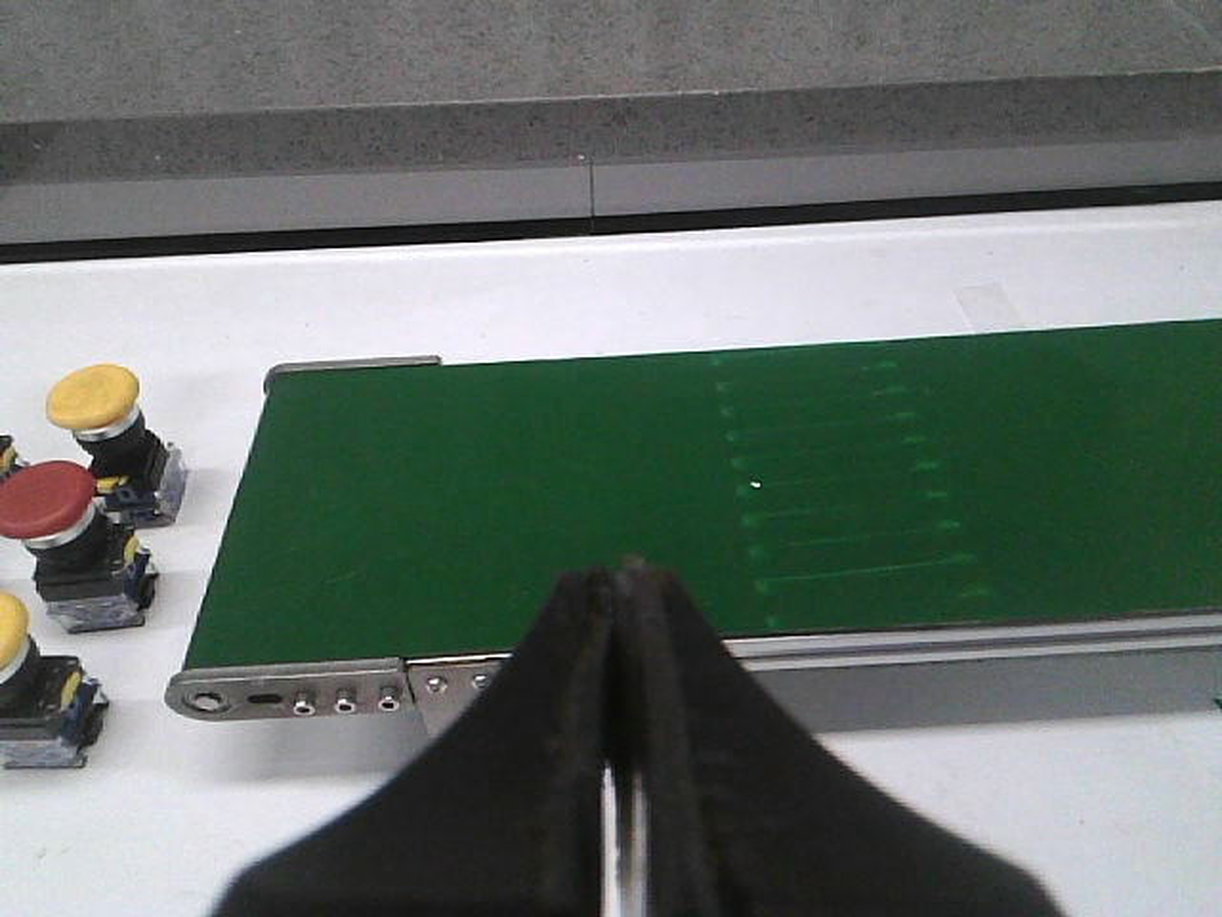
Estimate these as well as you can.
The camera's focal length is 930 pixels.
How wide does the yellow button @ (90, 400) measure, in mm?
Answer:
approx. 36 millimetres
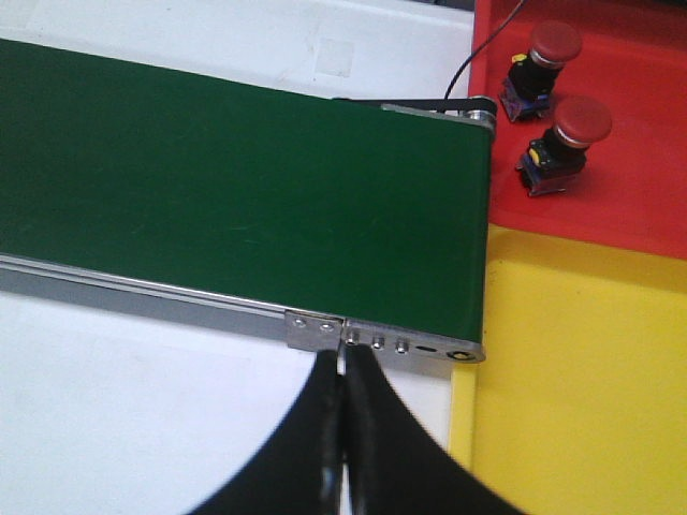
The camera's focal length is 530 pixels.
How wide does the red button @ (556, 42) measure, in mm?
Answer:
approx. 36 millimetres
